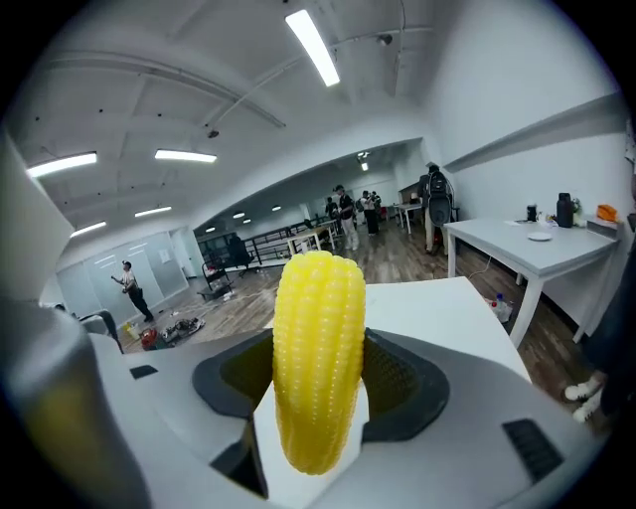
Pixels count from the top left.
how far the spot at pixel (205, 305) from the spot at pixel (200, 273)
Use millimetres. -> I get 4030 mm.
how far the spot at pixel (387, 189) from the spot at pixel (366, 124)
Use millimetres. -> I get 4051 mm.
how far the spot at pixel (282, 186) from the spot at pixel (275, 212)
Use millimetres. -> I get 998 mm.
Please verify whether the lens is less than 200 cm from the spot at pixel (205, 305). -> No.
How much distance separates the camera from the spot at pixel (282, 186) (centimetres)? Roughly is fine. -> 521 cm or so.
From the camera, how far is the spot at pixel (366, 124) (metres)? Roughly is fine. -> About 2.31 m from the camera.
